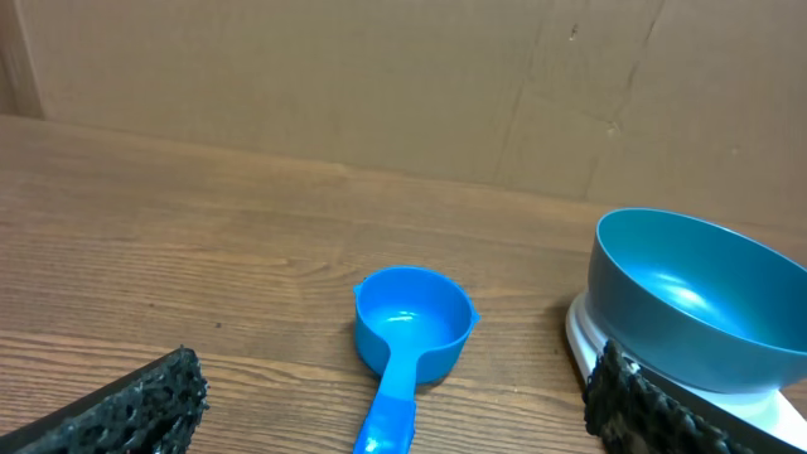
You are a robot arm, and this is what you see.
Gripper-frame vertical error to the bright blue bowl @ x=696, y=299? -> 14.6 centimeters down.
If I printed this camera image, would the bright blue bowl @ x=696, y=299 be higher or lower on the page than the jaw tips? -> Higher.
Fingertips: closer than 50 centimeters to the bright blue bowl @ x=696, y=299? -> Yes.
